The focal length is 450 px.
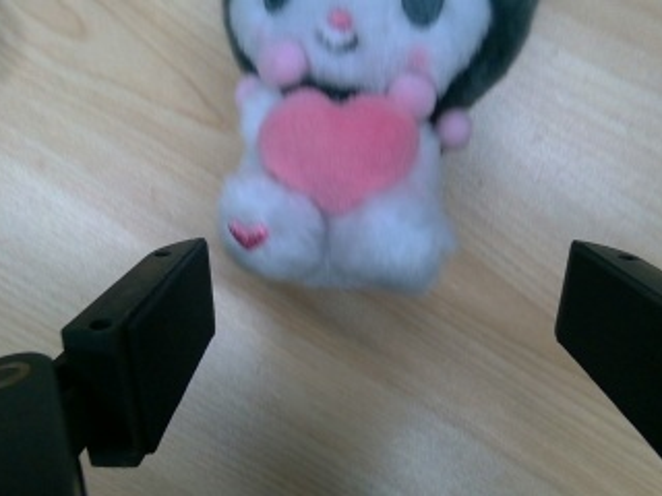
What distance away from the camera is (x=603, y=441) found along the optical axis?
0.14m

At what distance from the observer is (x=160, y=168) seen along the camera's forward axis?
137 millimetres

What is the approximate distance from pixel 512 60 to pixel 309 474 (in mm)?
130

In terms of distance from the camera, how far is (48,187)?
137 millimetres

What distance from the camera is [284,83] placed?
0.09 metres

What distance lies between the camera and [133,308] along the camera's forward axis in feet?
0.23

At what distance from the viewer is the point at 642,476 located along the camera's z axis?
0.467 ft

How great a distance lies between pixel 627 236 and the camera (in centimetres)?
13.8

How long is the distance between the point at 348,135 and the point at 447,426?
0.10 meters

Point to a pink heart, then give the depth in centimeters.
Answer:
(338, 145), 8.5 centimeters

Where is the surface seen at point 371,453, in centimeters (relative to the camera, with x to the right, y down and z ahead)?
(1.3, 6.5, 14.2)

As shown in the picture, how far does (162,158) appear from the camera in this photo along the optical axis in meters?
0.14

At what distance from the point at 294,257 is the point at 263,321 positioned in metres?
0.05

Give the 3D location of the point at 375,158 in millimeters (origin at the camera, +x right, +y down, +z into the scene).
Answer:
(9, -17, 86)

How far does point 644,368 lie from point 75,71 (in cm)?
16.0

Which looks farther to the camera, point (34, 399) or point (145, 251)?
point (145, 251)

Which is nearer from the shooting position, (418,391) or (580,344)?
(580,344)

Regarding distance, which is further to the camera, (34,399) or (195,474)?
(195,474)
